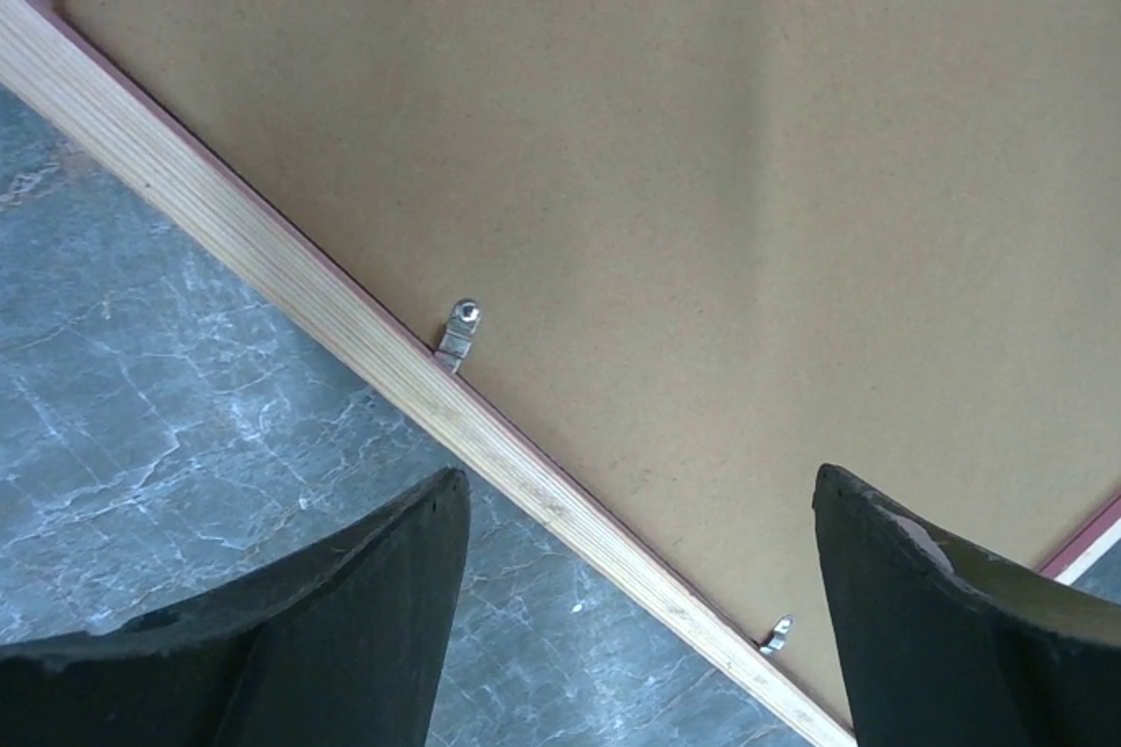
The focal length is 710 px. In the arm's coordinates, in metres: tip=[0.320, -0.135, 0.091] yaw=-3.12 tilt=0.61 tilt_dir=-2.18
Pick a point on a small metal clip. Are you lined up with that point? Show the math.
Small metal clip: pixel (456, 339)
Going straight down, the gripper lands at: (541, 359)
Error right in the picture ≈ -0.025 m
Error up in the picture ≈ 0.010 m
Picture right, in the arm's axes = (cos(yaw), sin(yaw)) = (cos(-3.12), sin(-3.12)) = (-1.000, -0.022)
Picture up, in the arm's axes = (-sin(yaw), cos(yaw)) = (0.022, -1.000)
Move = error right × picture right + error up × picture up = -0.025 × (-1.000, -0.022) + 0.010 × (0.022, -1.000) = (0.025, -0.009) m
Target = tip + move = (0.320, -0.135) + (0.025, -0.009) = (0.345, -0.144) m
Distance to move = √(0.025² + (-0.009)²) = 0.027 m
Lined up (within 0.02 m)? 0.027 ≥ 0.02, so no
